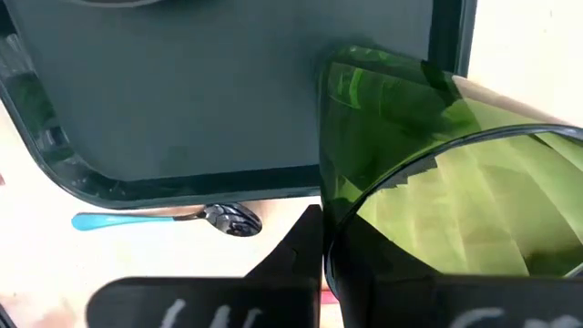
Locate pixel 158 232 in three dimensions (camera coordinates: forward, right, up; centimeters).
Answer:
(30.0, -13.7, -7.0)

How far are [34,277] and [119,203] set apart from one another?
17.6 centimetres

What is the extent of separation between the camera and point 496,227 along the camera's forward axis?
12.4cm

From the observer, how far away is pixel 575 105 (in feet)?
0.772

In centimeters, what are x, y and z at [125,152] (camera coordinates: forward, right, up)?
(26.3, -15.0, 1.0)

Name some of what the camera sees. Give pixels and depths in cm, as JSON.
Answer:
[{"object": "cup", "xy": [437, 205], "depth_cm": 13.5}]

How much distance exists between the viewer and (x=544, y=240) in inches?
4.39

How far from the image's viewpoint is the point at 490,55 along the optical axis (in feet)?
0.729

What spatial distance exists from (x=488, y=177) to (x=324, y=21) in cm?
15.5

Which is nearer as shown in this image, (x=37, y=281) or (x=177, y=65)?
(x=177, y=65)

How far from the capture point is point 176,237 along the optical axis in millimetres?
302

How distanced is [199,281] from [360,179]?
0.063 m

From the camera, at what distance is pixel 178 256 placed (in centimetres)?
31.2

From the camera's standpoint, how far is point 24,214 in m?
0.294

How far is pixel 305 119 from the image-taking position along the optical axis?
9.79 inches

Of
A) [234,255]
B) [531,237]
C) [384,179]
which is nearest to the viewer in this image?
[384,179]

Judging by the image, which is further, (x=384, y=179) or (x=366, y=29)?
(x=366, y=29)

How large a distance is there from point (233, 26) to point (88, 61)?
0.392 ft
